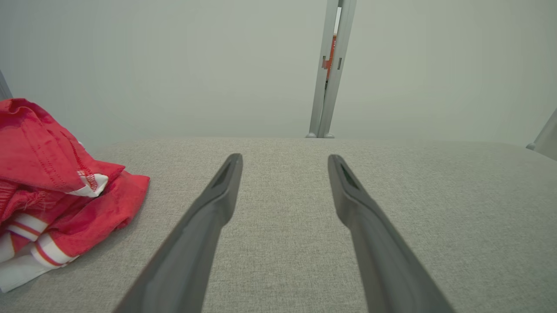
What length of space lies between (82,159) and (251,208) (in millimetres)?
182

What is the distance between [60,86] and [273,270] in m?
0.85

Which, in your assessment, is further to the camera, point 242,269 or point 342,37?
point 342,37

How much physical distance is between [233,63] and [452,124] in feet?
2.74

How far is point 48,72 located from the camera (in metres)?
0.60

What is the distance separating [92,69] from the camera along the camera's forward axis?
60.9 centimetres

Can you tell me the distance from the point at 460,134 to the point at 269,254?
0.97m

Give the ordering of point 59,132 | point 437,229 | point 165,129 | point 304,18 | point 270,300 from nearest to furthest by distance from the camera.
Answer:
point 270,300, point 59,132, point 437,229, point 304,18, point 165,129

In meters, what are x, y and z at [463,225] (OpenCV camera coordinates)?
(0.231, 0.096, 0.259)

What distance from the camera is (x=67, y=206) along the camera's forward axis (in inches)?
7.73

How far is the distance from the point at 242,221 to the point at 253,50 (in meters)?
0.53

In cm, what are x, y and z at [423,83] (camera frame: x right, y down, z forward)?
(48.9, -22.4, 71.2)

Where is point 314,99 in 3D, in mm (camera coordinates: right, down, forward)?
(118, -168, 711)

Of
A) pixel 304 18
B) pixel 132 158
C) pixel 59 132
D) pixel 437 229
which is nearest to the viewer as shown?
pixel 59 132

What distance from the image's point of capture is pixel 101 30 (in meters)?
0.56

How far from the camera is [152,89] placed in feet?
2.15

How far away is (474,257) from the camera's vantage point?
0.22 m

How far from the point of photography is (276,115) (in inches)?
28.67

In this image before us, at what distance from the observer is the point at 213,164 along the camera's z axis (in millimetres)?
340

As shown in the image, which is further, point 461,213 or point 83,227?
point 461,213

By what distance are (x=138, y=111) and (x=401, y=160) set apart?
0.76 m

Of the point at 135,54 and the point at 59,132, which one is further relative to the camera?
the point at 135,54

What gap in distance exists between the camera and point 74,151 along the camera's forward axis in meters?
0.20
